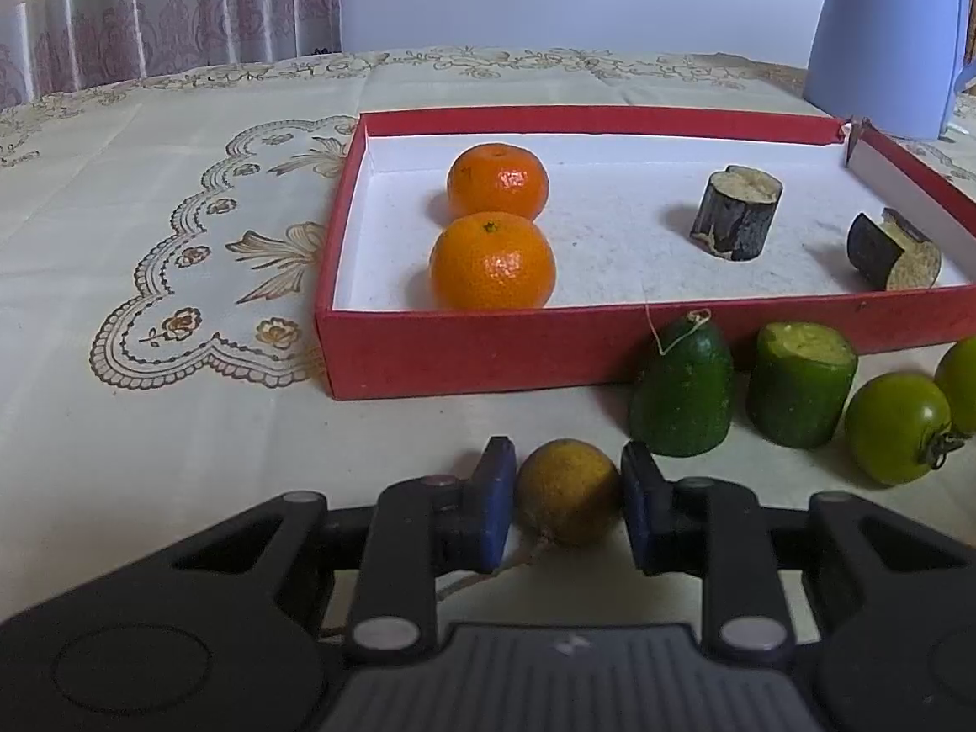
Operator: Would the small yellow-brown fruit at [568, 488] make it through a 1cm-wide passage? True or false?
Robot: false
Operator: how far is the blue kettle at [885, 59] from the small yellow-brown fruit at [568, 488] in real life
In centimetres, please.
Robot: 53cm
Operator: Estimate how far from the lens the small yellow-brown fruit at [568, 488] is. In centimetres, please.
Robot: 14cm
